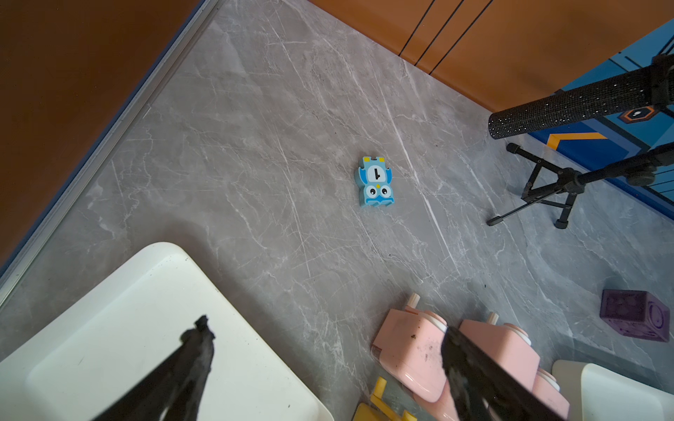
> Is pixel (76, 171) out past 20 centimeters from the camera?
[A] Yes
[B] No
[A]
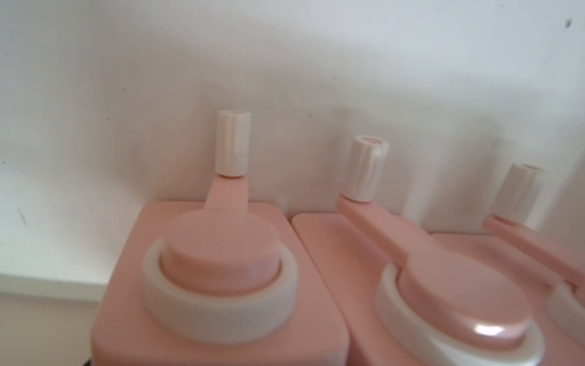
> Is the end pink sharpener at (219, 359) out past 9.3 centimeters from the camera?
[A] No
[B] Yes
[A]
